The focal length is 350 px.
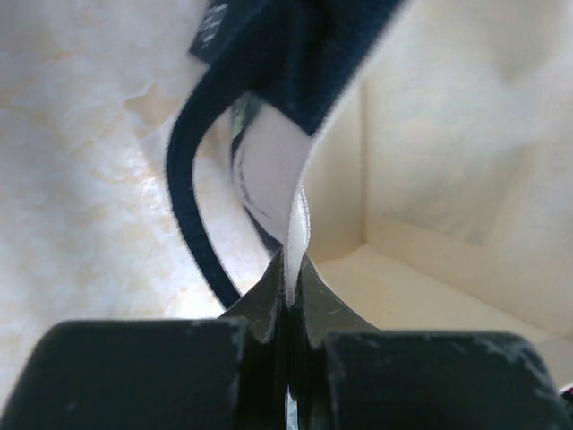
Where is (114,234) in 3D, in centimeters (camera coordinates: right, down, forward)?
(-14.9, 1.6, 29.3)

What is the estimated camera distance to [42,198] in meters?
0.26

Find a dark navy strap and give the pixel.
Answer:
(192, 215)

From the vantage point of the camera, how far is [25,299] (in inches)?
11.04

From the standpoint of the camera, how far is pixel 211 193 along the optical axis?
320 mm

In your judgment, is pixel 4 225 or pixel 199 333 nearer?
pixel 199 333

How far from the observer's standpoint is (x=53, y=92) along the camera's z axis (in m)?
0.24

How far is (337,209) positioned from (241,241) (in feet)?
0.36

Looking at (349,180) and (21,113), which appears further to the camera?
(349,180)

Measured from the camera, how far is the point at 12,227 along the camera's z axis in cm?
25.8

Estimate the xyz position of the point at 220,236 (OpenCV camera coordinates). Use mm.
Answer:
(-68, 20, 340)

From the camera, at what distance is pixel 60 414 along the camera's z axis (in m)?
0.03

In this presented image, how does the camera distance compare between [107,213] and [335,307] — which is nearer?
[335,307]

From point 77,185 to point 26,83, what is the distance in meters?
0.07

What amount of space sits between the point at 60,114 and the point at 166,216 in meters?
0.11

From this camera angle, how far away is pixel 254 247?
0.36 m

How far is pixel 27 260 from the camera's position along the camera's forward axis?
10.63 inches

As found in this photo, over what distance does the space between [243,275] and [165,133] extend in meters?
0.17
